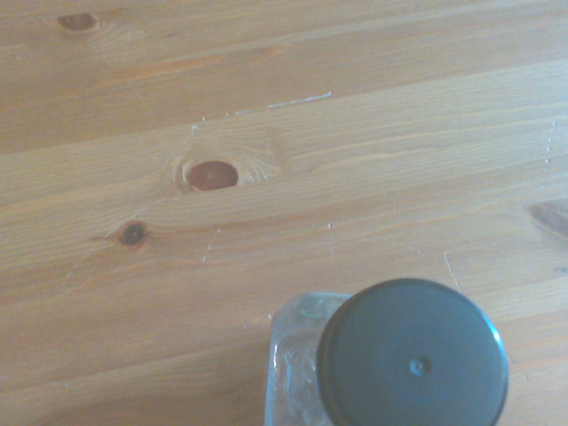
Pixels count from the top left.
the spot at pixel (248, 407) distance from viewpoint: 293 millimeters.
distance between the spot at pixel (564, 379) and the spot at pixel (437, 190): 127 millimeters.
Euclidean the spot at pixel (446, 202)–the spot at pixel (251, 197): 119 millimeters.
